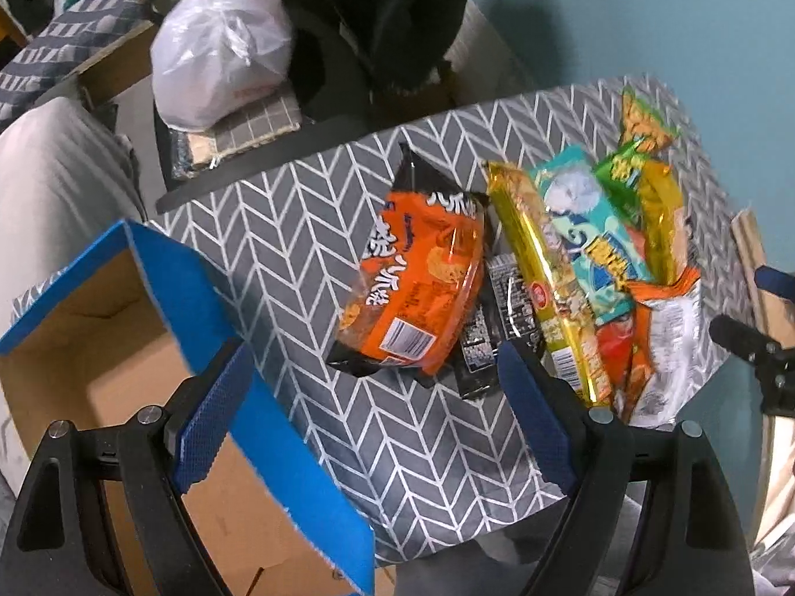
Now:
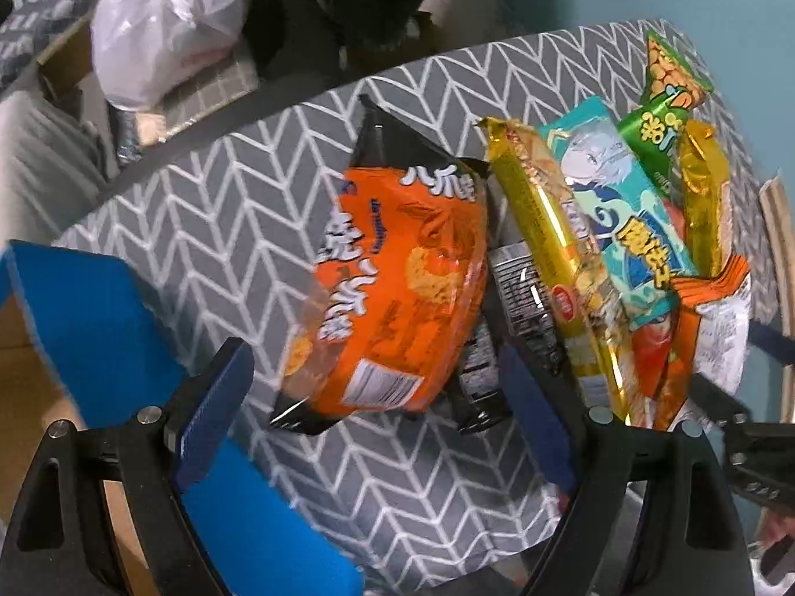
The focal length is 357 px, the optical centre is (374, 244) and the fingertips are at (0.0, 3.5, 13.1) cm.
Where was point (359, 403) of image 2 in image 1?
[391, 350]
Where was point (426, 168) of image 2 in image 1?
[443, 194]
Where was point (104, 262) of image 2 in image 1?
[185, 249]
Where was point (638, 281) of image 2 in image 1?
[601, 284]
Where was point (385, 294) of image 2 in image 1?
[412, 277]
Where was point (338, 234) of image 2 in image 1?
[379, 238]
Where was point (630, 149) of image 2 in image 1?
[600, 186]
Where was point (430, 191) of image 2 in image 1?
[445, 209]
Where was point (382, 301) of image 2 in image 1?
[410, 282]
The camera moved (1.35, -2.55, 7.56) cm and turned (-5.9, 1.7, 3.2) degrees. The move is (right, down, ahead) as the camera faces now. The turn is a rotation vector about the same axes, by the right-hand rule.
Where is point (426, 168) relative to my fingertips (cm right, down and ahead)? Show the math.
Same point in image 1: (443, 194)
Lens distortion: small
With the camera's turn undone = (443, 194) rotated by (5.9, -1.7, -3.2) degrees = (429, 153)
Disparity in y = 153 - 168 = -15 px
Pixels from centre = 153 - 244 = -91 px
Depth = (focal length * move down - pixels from centre * move ahead) / disparity = (357 * (-2.55) - (-91) * 7.56) / (-15) = (-910.35 - (-687.96)) / (-15) = -222.39 / (-15) = 14.8 cm
Right of the camera = (x - centre x) * depth / focal length = (426 - 374) * 14.8 / 357 = 2.2 cm
Down from the camera = (y - centre y) * depth / focal length = (168 - 244) * 14.8 / 357 = -3.2 cm
From the fingertips = (right, down, depth) - fingertips = (2.2, -3.2, 14.8) - (0.0, 3.5, 13.1) = (2.2, -6.7, 1.7) cm
Between the fingers? no
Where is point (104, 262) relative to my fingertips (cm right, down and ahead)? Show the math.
Same point in image 1: (185, 249)
Lens distortion: too large to triangulate
Depth ~ 18.8 cm
Right of the camera ~ -17.9 cm
Down from the camera ~ 1.2 cm
From the fingertips = (right, down, depth) - fingertips = (-17.9, 1.2, 18.8) - (0.0, 3.5, 13.1) = (-17.9, -2.3, 5.7) cm
Between the fingers? no
